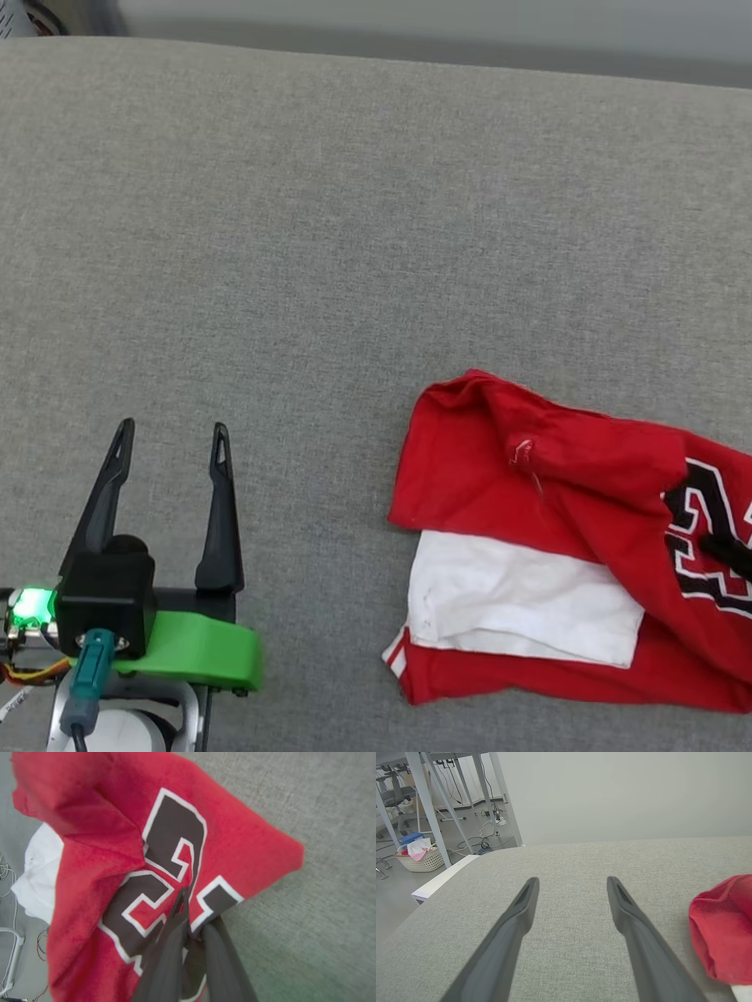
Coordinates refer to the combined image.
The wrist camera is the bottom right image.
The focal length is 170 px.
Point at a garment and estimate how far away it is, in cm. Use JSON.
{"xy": [736, 925], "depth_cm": 16.6}
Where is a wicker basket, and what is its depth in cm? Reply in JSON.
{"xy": [425, 864], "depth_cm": 117.6}
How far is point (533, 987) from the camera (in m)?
0.17
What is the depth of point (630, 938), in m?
0.08
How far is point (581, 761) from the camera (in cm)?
53.7
